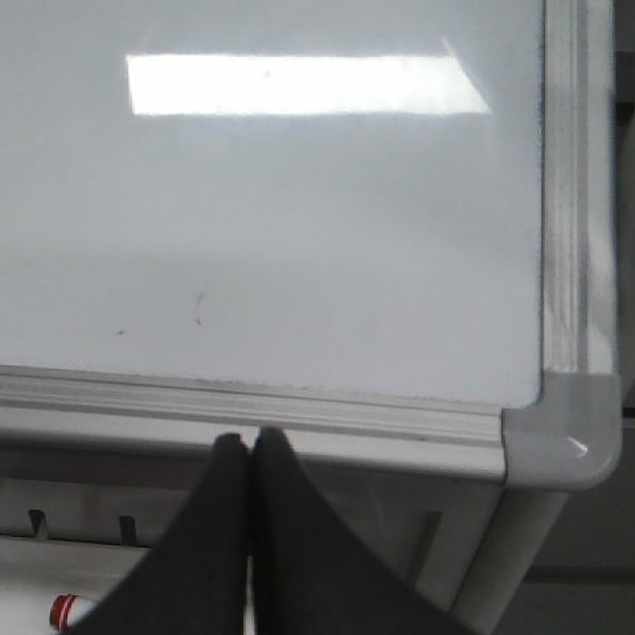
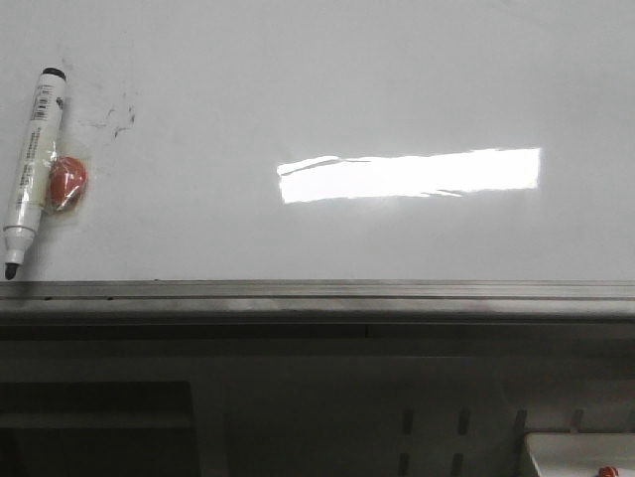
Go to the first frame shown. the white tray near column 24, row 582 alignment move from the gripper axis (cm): 10.5 left and 15.7 down
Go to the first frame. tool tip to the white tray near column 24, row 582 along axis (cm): 14.2
